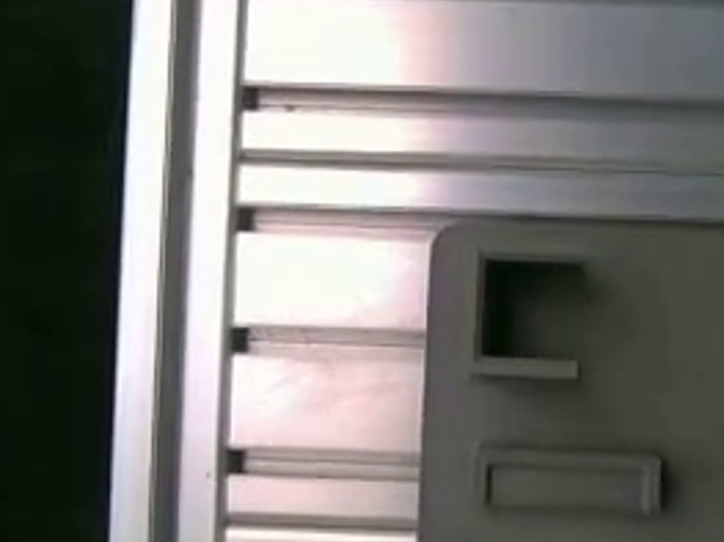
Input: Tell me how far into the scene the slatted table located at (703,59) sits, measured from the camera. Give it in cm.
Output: 35.0 cm
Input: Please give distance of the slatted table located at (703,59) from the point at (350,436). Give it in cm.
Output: 16.9 cm
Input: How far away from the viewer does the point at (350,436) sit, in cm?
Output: 36.0 cm
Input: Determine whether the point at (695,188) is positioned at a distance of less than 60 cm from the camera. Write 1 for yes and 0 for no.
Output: 1
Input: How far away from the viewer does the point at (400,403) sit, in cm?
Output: 35.8 cm
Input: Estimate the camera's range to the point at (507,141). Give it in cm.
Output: 35.9 cm
